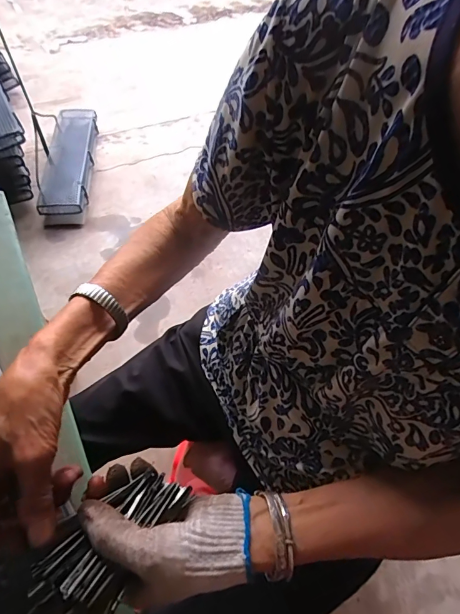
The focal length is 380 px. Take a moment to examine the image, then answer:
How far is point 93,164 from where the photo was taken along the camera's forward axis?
1.562m

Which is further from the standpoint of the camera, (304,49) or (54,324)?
(54,324)

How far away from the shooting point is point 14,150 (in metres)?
1.276

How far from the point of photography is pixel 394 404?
0.901ft

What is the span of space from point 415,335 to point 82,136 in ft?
6.319

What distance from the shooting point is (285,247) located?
0.958ft

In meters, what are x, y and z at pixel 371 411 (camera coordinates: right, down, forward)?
(0.114, 0.084, 0.309)

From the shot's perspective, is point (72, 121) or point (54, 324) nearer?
point (54, 324)

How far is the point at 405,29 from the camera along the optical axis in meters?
0.169

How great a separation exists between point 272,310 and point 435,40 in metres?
0.238

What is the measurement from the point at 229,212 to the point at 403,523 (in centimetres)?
28.2

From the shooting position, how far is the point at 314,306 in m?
0.275

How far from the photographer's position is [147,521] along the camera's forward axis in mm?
290

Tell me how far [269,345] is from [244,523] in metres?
0.143

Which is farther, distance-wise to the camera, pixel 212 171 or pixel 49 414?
pixel 212 171

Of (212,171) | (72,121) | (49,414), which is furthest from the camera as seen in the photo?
(72,121)

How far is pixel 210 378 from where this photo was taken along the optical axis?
529mm

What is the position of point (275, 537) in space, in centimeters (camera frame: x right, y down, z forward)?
(3.3, 16.8, 27.9)

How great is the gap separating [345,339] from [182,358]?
30.0 cm

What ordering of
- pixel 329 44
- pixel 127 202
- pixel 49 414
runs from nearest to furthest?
pixel 329 44 < pixel 49 414 < pixel 127 202

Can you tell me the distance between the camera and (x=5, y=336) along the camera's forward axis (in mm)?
501

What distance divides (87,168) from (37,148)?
0.810 ft

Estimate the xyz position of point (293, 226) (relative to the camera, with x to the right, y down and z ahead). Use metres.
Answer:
(0.045, -0.057, 0.274)
